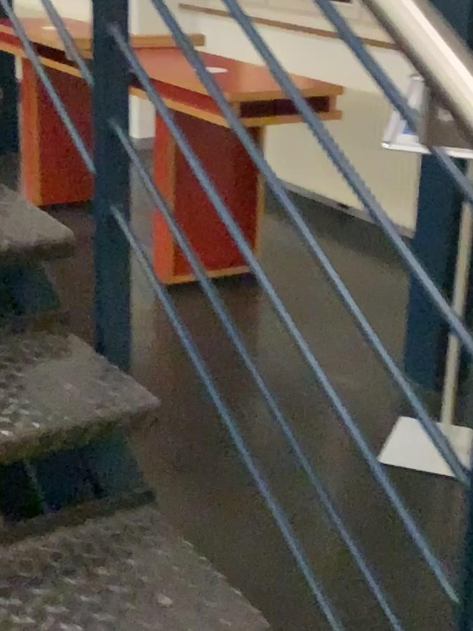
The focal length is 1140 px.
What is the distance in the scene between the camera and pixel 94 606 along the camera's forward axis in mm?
1415

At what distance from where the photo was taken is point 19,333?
1773mm

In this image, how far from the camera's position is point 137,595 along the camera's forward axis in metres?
1.44

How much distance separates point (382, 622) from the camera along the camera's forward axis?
2.46 m

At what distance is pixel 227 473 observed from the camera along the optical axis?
3.20m

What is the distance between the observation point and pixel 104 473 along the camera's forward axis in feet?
5.47

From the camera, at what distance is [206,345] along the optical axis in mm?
4051
